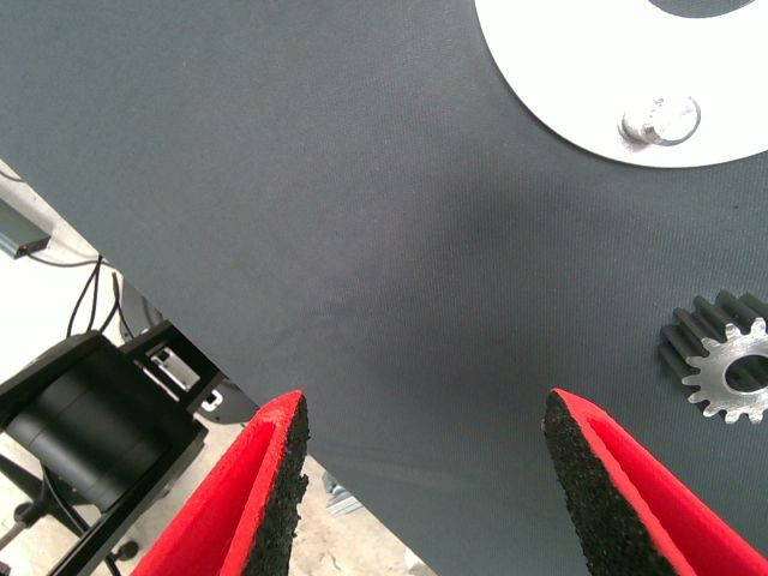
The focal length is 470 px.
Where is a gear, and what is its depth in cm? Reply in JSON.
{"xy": [715, 347], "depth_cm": 15.4}
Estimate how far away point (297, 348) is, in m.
0.214
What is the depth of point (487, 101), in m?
0.159
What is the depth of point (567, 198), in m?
0.168
